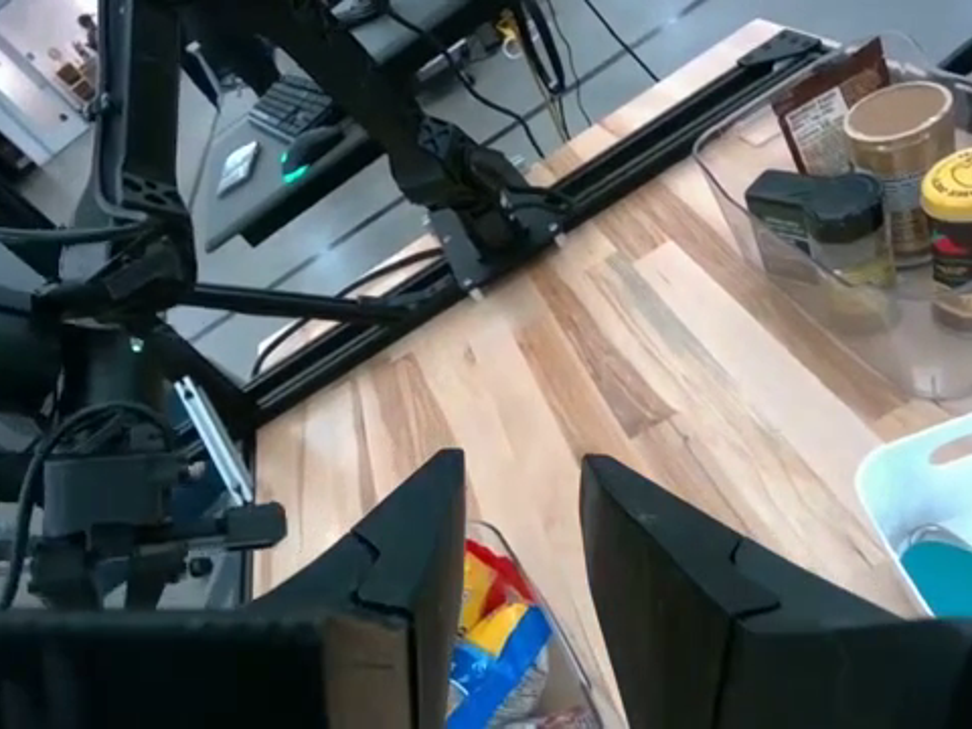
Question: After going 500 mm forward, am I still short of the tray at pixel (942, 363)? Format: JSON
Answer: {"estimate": false}

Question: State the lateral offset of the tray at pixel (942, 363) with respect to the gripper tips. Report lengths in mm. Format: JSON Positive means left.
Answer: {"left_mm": -284}

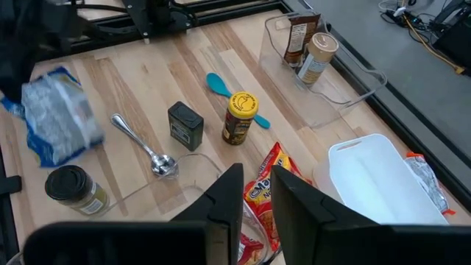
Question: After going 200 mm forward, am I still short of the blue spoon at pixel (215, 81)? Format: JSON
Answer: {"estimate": true}

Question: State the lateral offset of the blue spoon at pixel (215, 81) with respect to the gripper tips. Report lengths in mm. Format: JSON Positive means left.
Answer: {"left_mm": 58}

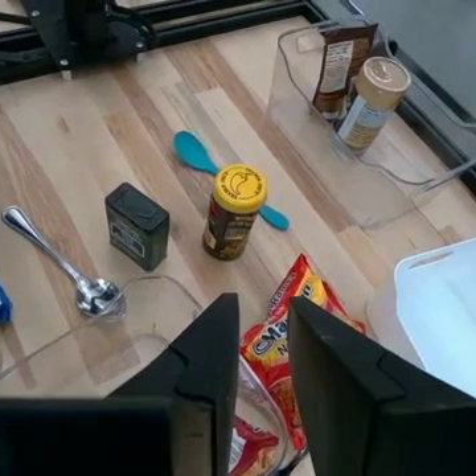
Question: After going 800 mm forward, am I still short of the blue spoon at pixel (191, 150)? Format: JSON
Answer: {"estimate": false}

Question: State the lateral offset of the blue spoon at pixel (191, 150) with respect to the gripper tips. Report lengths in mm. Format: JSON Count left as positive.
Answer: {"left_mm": 54}

